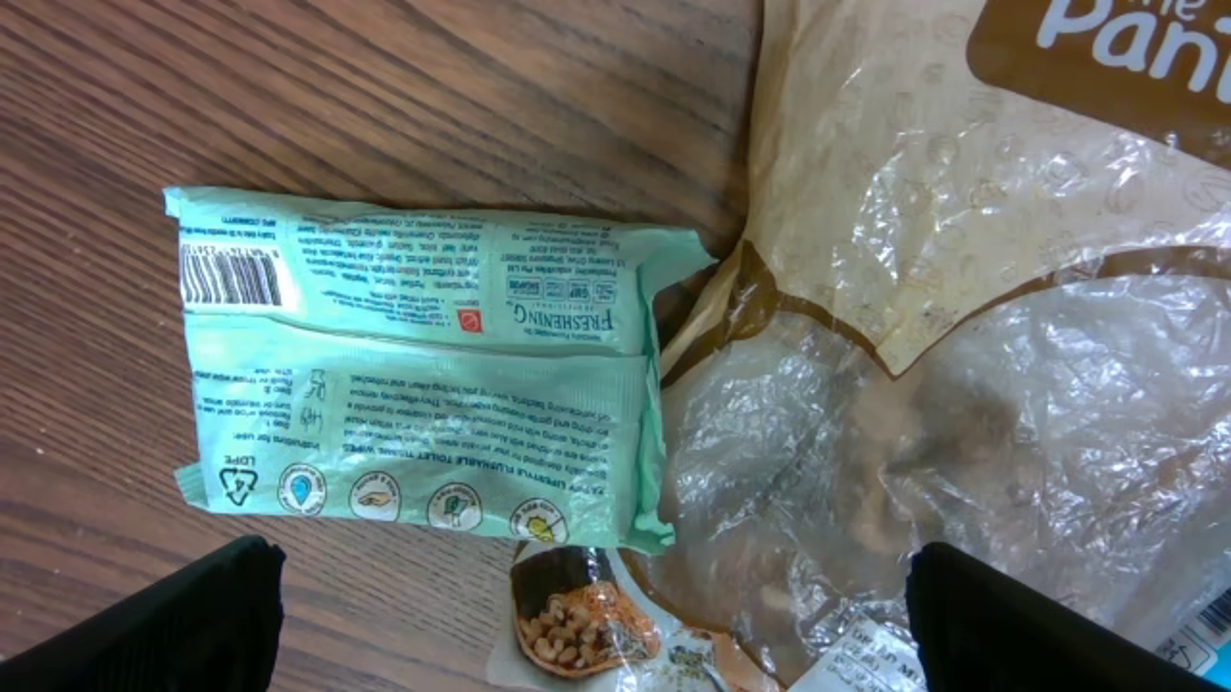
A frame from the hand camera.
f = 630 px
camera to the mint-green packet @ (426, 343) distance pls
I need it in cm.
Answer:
13.3
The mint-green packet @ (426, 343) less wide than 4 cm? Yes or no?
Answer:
no
